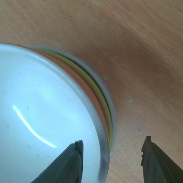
(1) If you measured straight from the table seen at 175,44 to the white bowl seen at 22,126 with a ruler, what would you get?
Solution: 158 millimeters
(2) What's the camera's distance to the white bowl seen at 22,126?
Solution: 168 millimeters
(3) Where along the depth axis is pixel 133,8, counting from the camera?
Solution: 176 millimeters
(4) Can you tell if pixel 62,146 is closer to the camera than pixel 76,150? (Y/N)
Solution: N
(5) Along the viewing direction, how far away is the table seen at 175,44?
Solution: 172 millimeters
(6) What is the distance between the camera and pixel 146,38?
Solution: 177 millimeters
(7) Does the gap between the lens and pixel 117,11 exceed 400 millimeters? (Y/N)
Solution: N
